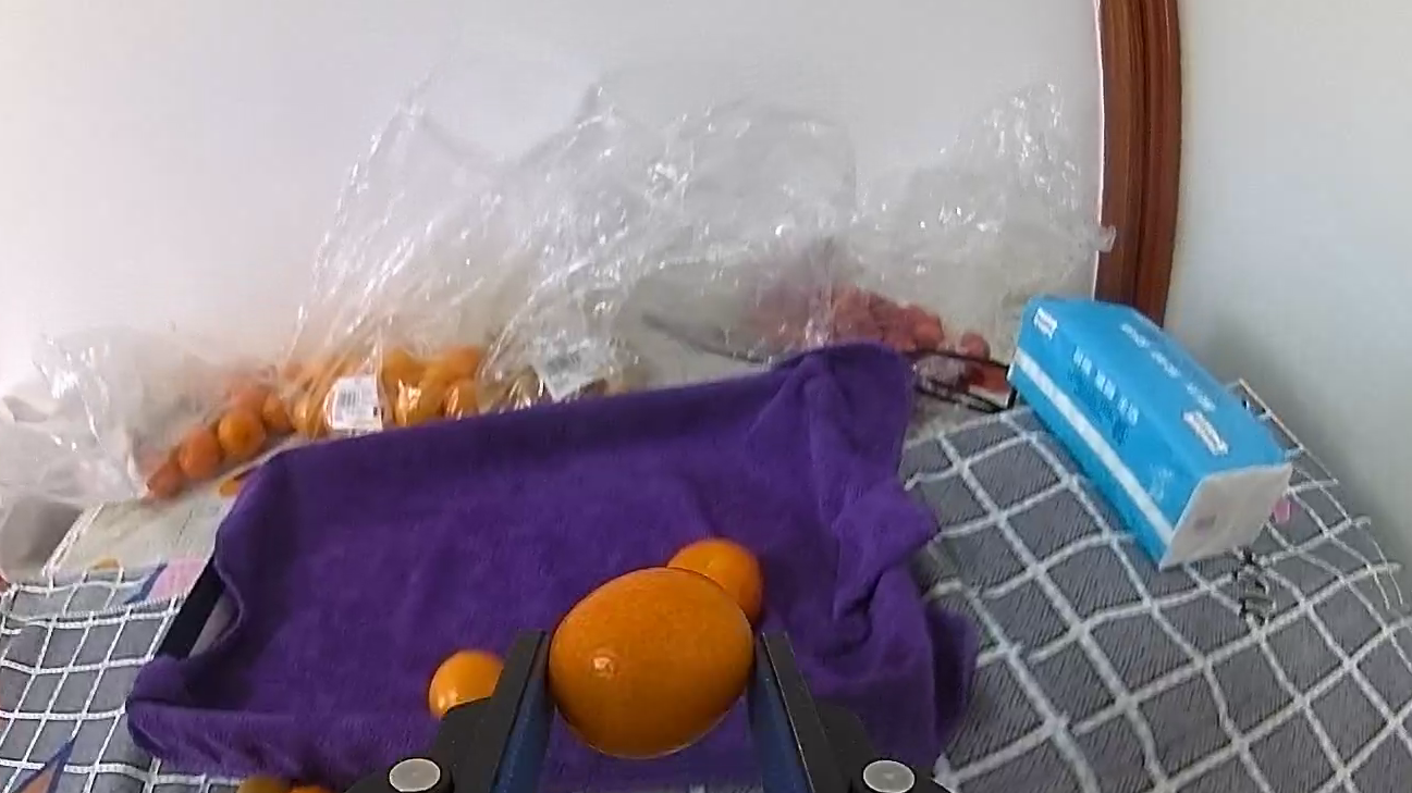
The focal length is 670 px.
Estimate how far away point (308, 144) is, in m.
0.419
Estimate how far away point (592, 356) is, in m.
0.392
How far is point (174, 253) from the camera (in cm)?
45.3
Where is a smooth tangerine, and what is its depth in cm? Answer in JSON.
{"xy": [650, 659], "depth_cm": 9.9}
